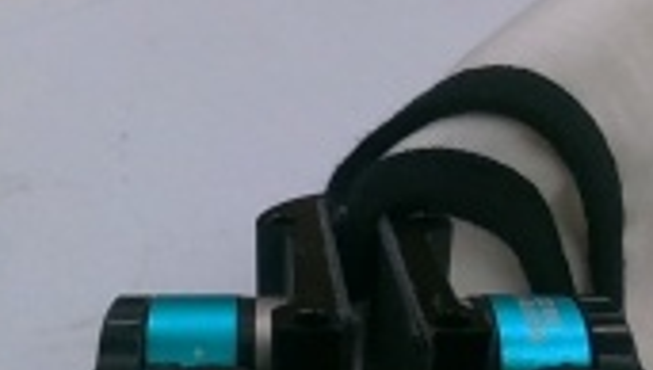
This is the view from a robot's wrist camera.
Estimate the distance between the camera and the point at [383, 89]. [centimeters] Around 26.9 centimeters
Estimate the distance between the camera and the point at [410, 257]. [centimeters] Around 9.4 centimeters
Estimate the distance between the camera and the point at [63, 337]. [centimeters] Around 18.7 centimeters
Estimate the distance between the camera and the point at [108, 123]. [centimeters] Around 24.2 centimeters
